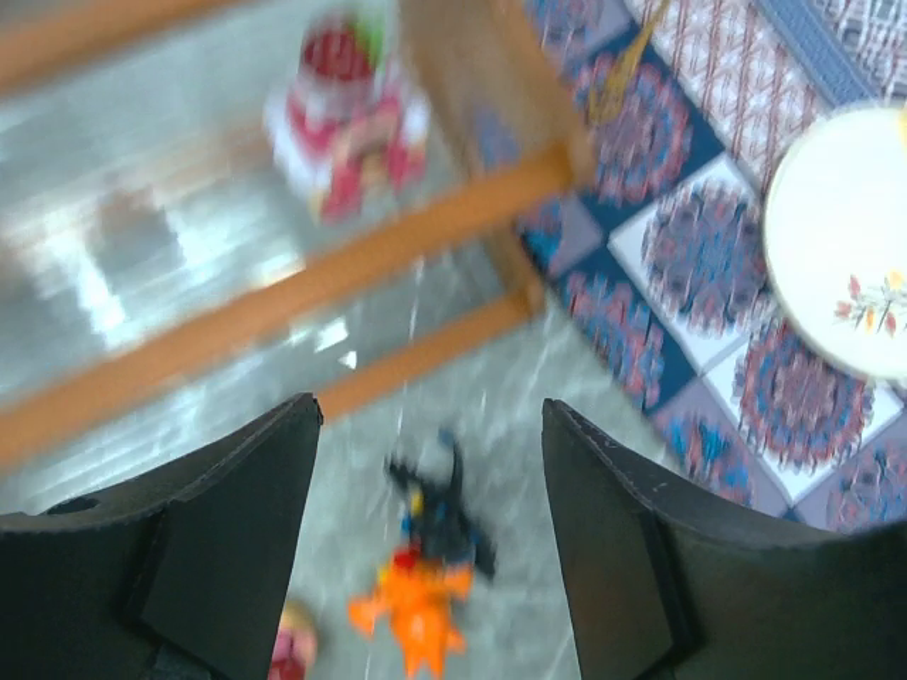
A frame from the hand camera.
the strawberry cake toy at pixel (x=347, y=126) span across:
5 cm
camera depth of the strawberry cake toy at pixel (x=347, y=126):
17 cm
